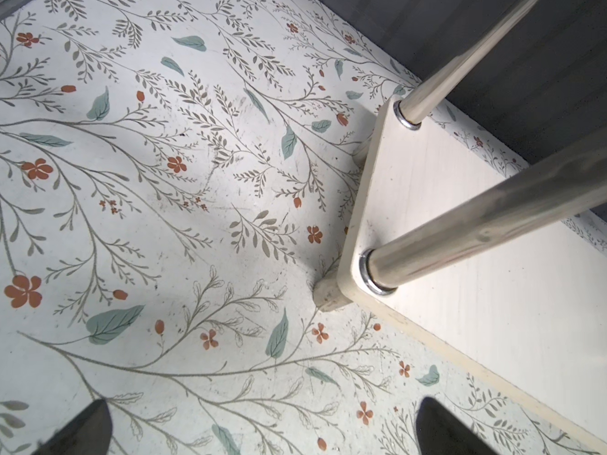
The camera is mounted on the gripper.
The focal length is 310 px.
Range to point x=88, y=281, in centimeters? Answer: Estimated at 17.2 cm.
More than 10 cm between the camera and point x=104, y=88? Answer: yes
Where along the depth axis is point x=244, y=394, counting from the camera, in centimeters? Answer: Close to 19.4 cm.
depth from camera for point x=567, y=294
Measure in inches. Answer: The depth is 12.2 in.
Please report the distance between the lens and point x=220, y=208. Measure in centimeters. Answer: Around 23.9 cm.
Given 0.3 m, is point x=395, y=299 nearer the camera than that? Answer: yes
